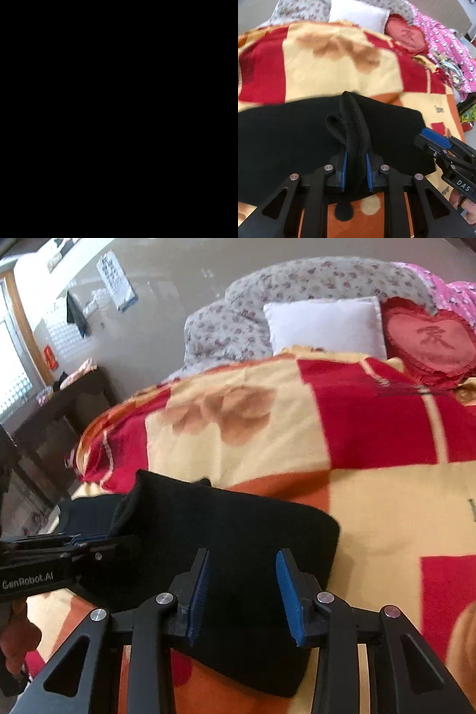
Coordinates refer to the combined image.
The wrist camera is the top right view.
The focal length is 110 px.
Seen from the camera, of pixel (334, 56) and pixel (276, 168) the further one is pixel (334, 56).
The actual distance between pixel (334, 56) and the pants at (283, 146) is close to 0.176 meters.
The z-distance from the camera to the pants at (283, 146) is 0.118 meters.
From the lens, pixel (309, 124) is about 0.141 meters away.
